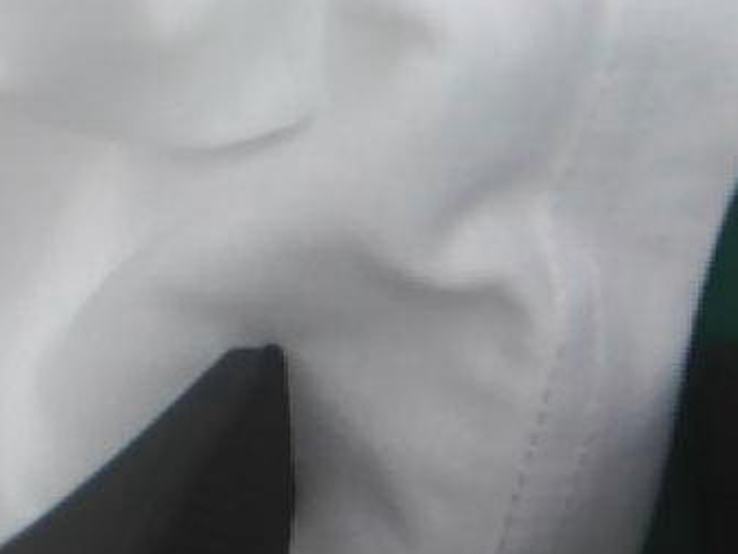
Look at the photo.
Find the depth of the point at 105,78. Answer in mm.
~133 millimetres.

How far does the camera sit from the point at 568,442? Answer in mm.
~114 millimetres.

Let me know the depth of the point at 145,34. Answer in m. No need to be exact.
~0.13 metres.

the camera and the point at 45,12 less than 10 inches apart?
Yes.

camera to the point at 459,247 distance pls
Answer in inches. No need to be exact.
~4 inches.

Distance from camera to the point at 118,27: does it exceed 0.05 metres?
Yes.

